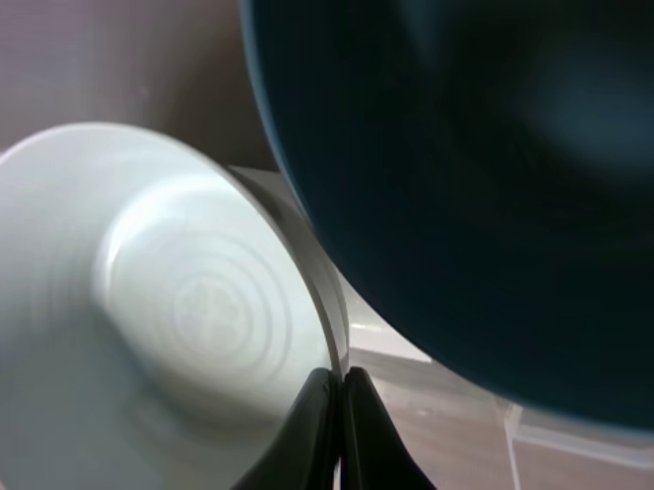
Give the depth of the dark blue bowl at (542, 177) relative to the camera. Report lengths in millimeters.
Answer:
146
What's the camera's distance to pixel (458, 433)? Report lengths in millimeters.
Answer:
204
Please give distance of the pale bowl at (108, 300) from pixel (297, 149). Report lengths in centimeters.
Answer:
9.9
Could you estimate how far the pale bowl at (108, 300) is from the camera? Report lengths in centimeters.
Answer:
14.9
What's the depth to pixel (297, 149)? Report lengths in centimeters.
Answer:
8.7
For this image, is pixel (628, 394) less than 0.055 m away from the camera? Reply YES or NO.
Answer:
NO.
